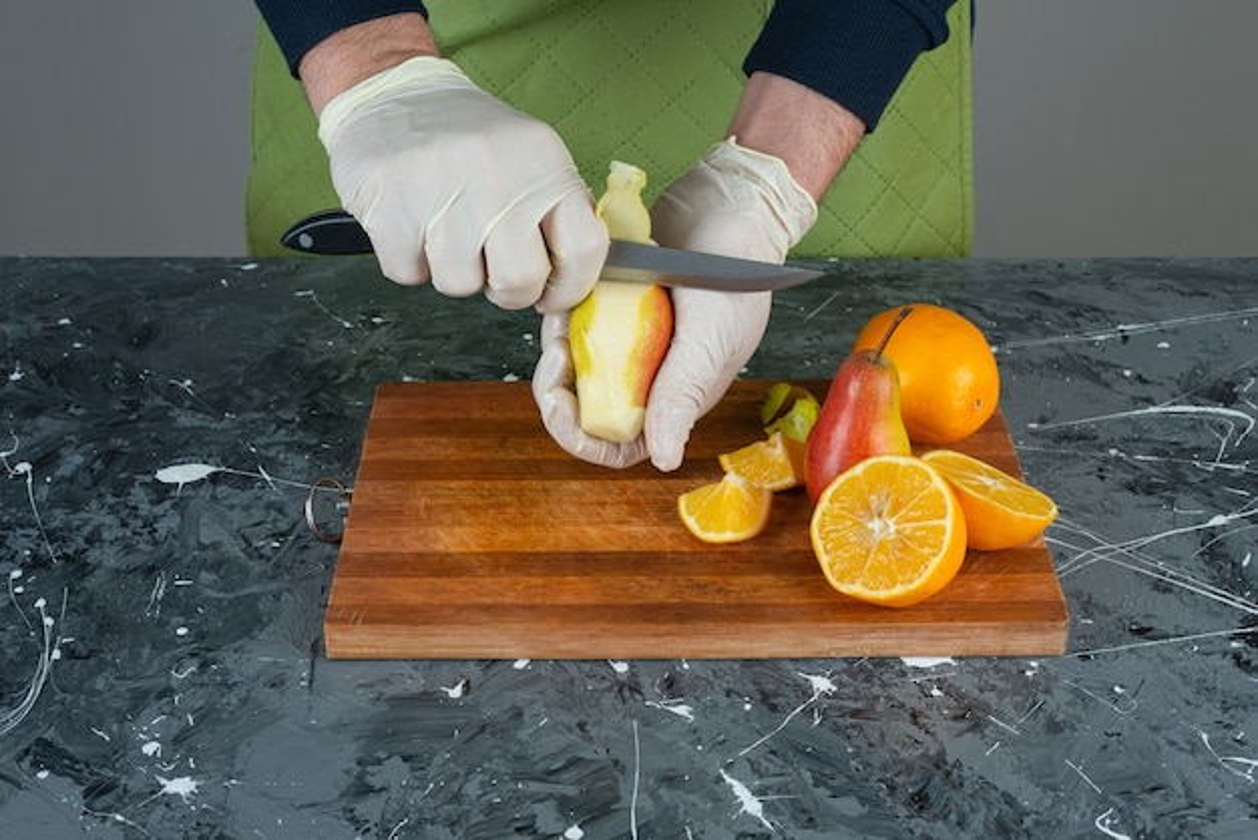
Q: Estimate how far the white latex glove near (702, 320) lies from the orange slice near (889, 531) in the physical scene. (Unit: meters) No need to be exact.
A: Close to 0.2 m.
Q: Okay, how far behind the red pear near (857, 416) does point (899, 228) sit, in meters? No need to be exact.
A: 0.4 m farther.
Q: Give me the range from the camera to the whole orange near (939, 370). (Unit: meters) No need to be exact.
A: The whole orange near (939, 370) sits about 1.3 m away.
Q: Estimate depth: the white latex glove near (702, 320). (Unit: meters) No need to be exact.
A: That's 1.3 m.
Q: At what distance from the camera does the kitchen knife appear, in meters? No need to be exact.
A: Its depth is about 1.2 m.
